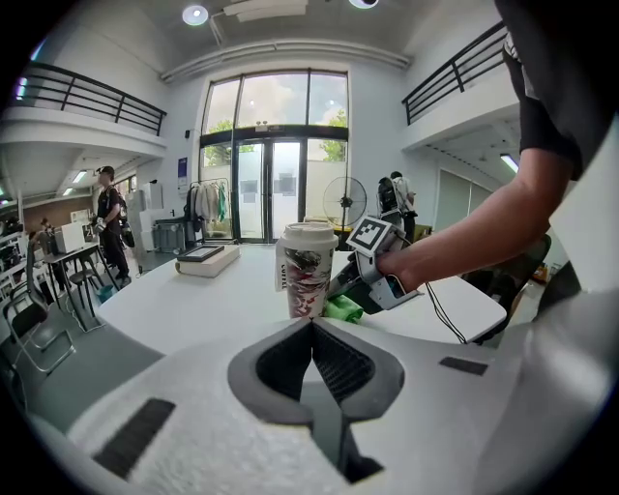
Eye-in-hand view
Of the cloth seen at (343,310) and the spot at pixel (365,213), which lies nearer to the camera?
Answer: The cloth seen at (343,310).
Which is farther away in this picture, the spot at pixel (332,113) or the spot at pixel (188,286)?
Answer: The spot at pixel (332,113).
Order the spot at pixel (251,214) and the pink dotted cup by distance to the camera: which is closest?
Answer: There isn't a pink dotted cup in this view.
